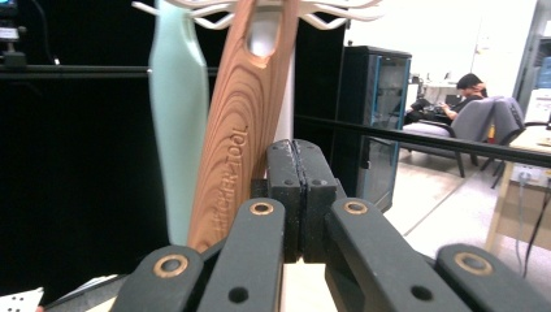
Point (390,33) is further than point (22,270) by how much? Approximately 2.7m.
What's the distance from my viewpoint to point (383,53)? Approximately 1.5m.
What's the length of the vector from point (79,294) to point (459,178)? Approximately 3.1m.
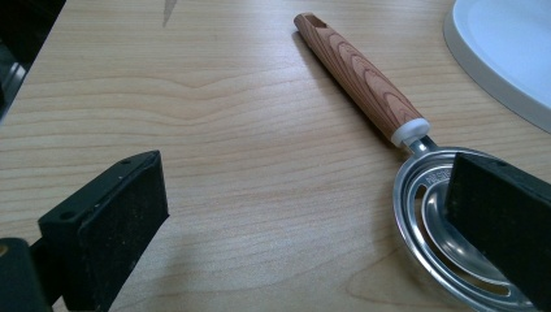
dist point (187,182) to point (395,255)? Approximately 0.1m.
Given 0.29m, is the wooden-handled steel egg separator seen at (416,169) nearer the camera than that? Yes.
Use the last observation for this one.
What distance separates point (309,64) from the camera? Approximately 0.2m.
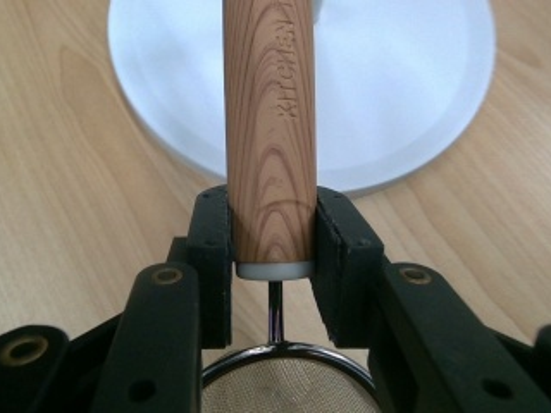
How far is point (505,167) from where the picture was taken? Approximately 0.2m.
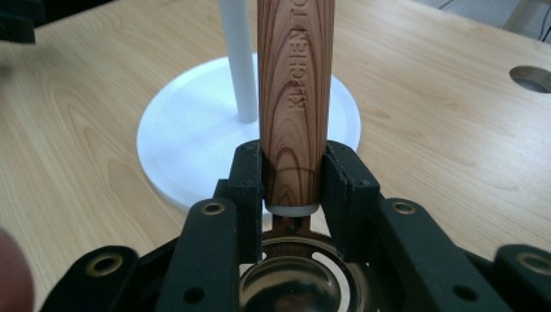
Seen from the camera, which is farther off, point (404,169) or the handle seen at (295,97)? Point (404,169).
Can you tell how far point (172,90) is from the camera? Approximately 0.3m.
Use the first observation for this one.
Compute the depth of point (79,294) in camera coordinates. Approximately 1.1m.
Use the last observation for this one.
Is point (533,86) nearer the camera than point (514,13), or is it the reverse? Point (533,86).
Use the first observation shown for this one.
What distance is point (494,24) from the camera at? Approximately 3.5m.
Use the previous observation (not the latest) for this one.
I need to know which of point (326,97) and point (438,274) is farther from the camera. Point (326,97).
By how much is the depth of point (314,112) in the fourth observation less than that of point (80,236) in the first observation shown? 1.0m.
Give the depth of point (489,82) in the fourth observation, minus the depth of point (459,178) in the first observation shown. -2.4m.
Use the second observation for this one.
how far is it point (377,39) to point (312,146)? Approximately 0.1m.
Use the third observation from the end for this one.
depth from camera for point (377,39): Approximately 0.2m.
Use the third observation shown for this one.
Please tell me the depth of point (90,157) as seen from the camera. Approximately 0.2m.
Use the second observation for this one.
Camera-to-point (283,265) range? Approximately 0.1m.
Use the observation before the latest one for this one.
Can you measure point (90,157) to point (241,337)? Approximately 0.1m.
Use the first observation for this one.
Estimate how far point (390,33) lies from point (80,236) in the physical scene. Approximately 3.9m.
